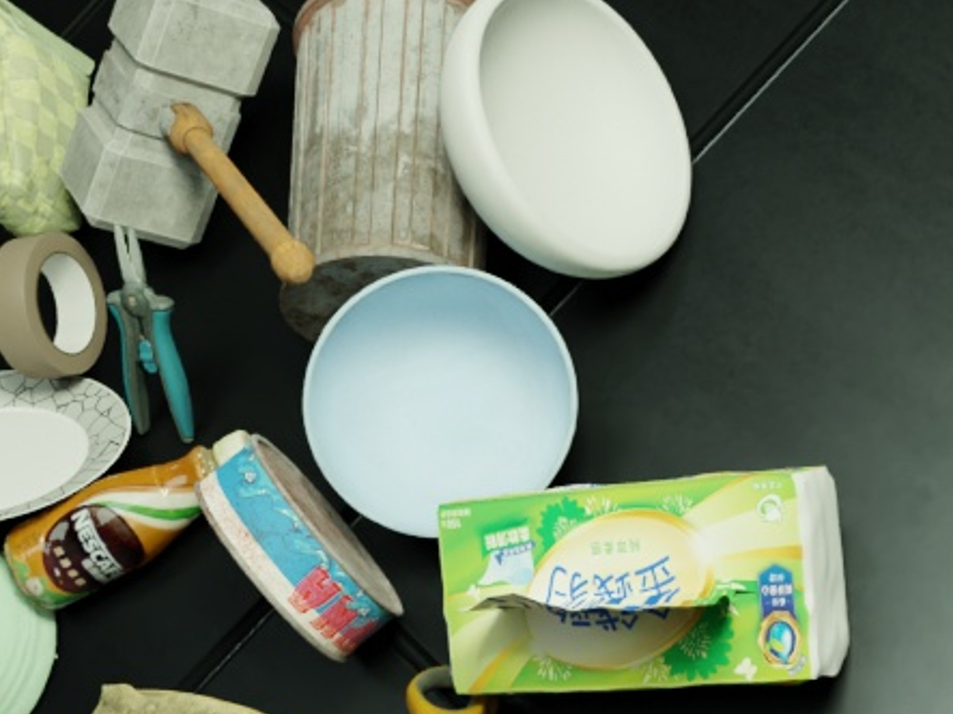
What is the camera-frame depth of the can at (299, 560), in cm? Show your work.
Edges: (214, 442), (368, 639)
True size across the line of sight: about 13.9 cm
Apparent size = sqrt((368 - 214)^2 + (639 - 442)^2) = 250 px
Focal length: about 1970 px
Depth = focal length * true size / apparent size = 1970 * 13.9 / 250 = 109.5 cm
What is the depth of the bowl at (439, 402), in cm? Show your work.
Edges: (302, 402), (577, 402)
True size across the line of sight: about 15.5 cm
Apparent size = 577 - 302 = 275 px
Depth = focal length * true size / apparent size = 1970 * 15.5 / 275 = 111.0 cm
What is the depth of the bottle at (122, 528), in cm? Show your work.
Edges: (11, 576), (217, 462)
True size across the line of sight: about 14.4 cm
Apparent size = sqrt((217 - 11)^2 + (576 - 462)^2) = 235 px
Depth = focal length * true size / apparent size = 1970 * 14.4 / 235 = 120.7 cm
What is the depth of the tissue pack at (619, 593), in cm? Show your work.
Edges: (443, 596), (844, 573)
True size across the line of sight: about 19.8 cm
Apparent size = sqrt((844 - 443)^2 + (596 - 573)^2) = 402 px
Depth = focal length * true size / apparent size = 1970 * 19.8 / 402 = 97.0 cm
